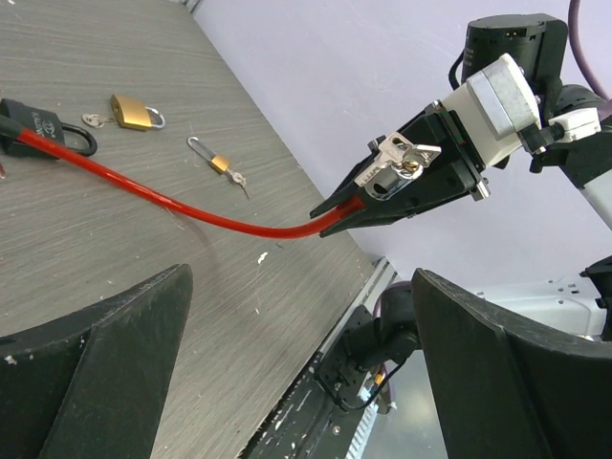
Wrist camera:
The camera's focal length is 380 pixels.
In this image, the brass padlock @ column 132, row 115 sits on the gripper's left.
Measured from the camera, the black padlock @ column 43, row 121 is 38.1 cm away.
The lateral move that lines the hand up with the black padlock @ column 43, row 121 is 26.9 cm left.
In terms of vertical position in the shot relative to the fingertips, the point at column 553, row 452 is further down.
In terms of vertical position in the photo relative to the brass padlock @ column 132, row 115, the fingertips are further down.
